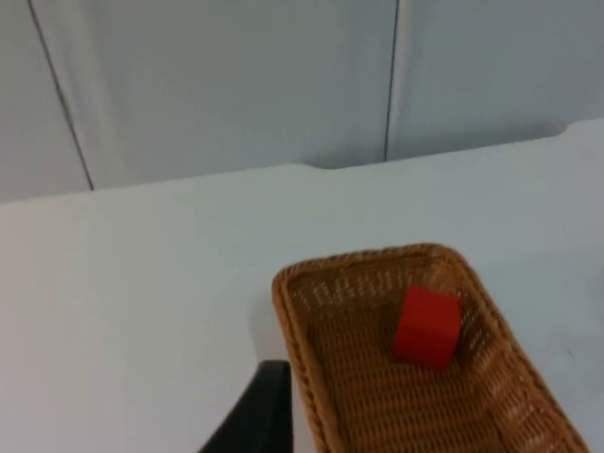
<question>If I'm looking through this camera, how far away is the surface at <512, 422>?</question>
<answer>Around 47.1 centimetres</answer>
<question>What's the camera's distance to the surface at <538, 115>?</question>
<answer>Around 86.7 centimetres</answer>
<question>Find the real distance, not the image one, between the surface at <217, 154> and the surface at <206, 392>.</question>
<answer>Around 35.4 centimetres</answer>
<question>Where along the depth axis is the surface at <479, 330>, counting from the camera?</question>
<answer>Around 52.1 centimetres</answer>
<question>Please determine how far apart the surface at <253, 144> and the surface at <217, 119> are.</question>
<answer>Around 6.2 centimetres</answer>
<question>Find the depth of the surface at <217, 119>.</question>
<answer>Around 74.3 centimetres</answer>
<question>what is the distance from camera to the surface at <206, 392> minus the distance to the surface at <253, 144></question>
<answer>Around -26.1 centimetres</answer>
